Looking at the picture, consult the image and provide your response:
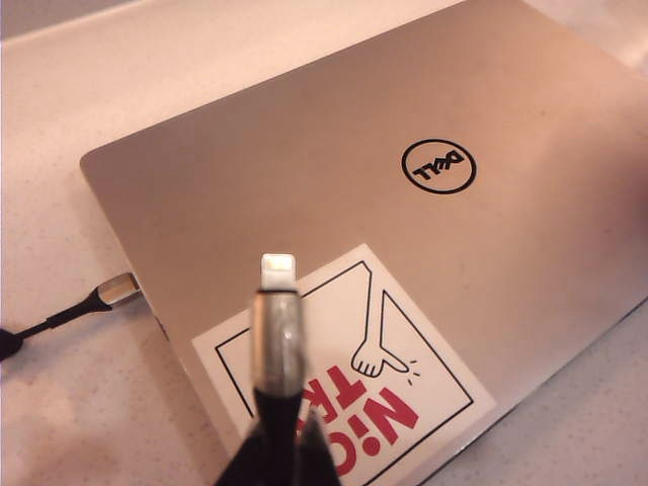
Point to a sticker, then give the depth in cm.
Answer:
(354, 385), 18.6 cm

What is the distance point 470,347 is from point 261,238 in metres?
0.107

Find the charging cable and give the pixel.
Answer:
[277, 344]

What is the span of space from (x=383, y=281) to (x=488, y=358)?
0.180 ft

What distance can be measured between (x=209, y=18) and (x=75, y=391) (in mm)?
285

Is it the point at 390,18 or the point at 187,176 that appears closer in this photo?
the point at 187,176

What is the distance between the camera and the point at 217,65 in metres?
0.327

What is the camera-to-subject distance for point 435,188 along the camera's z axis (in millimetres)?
242

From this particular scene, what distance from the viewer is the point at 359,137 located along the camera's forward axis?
0.858ft

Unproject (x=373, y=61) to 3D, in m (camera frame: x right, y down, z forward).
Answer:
(0.026, -0.119, 0.299)

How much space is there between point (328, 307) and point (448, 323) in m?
0.053

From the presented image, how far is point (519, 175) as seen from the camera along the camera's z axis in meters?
0.248

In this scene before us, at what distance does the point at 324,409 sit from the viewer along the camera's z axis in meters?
0.180

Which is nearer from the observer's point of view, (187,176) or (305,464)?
(305,464)

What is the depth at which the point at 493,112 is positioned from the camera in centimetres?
27.4

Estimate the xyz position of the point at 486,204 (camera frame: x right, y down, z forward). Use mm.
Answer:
(79, -21, 237)

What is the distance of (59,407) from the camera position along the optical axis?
0.199 m

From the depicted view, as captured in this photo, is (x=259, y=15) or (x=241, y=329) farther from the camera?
(x=259, y=15)

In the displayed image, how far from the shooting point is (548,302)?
208 mm
